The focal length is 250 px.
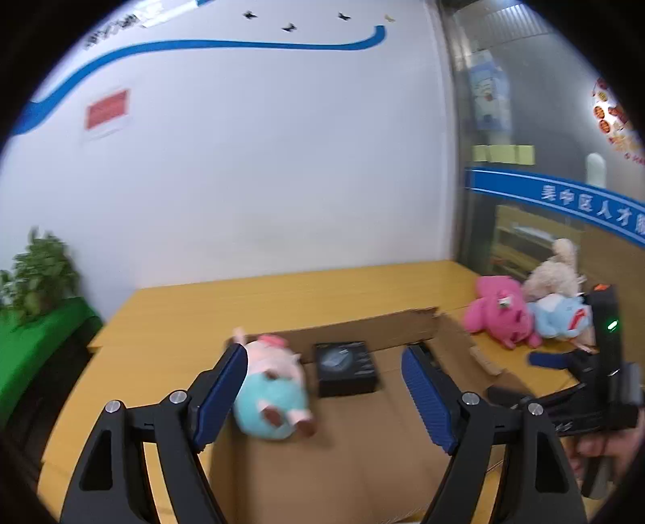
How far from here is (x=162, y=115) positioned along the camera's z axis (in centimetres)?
58.0

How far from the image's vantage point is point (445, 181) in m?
0.92

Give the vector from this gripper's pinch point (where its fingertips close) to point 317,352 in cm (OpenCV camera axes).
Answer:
(-1.2, 9.5, 29.5)

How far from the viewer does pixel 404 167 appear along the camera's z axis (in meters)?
0.86

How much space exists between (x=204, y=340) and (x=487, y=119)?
127.3 cm

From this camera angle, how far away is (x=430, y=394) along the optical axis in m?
0.08

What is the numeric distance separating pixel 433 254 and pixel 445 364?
28.10 inches

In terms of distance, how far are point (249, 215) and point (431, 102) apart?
86.9 centimetres

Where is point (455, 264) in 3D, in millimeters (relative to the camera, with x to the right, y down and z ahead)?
(579, -62, 991)

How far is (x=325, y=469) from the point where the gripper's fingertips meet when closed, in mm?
251

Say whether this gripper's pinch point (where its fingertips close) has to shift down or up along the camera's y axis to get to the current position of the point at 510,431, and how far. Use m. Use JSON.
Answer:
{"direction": "down", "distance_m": 0.018}

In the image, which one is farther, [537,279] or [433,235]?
[433,235]

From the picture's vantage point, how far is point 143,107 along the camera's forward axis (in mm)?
540

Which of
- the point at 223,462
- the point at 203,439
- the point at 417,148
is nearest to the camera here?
the point at 203,439

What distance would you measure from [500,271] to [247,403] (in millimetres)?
1019

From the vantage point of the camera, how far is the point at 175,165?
0.67 metres

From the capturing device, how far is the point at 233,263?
0.85m

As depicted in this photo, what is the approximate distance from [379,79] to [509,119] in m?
0.53

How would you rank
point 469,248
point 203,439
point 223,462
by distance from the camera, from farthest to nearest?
point 469,248 → point 223,462 → point 203,439

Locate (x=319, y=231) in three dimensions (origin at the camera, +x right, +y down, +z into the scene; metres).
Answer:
(-0.017, -0.171, 0.884)

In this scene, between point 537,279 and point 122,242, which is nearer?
point 537,279

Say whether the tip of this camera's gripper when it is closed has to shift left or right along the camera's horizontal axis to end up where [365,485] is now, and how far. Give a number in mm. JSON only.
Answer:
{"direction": "right", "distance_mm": 52}

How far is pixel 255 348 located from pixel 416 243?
859mm

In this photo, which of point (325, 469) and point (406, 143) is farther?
point (406, 143)

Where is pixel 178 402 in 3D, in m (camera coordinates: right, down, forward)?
(-0.051, 0.043, 0.067)

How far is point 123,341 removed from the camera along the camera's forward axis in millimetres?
485

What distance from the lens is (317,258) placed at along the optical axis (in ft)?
3.02
